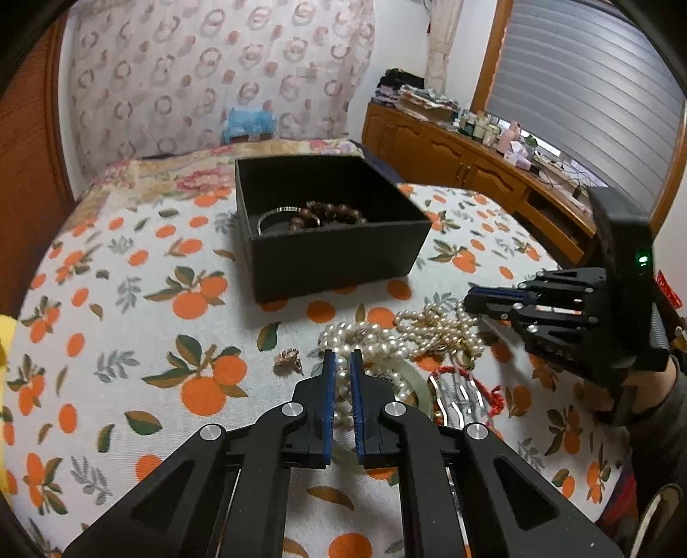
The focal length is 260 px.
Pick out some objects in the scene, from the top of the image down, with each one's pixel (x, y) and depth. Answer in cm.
1. blue plastic bag: [240, 122]; 152.6 cm
2. pink bottle: [514, 131]; 110.8 cm
3. wooden cabinet: [421, 152]; 154.5 cm
4. brown bead bracelet: [316, 213]; 23.7 cm
5. black box: [284, 264]; 15.5 cm
6. small brown hair clip: [288, 361]; 15.1 cm
7. red string bracelet: [496, 401]; 15.1 cm

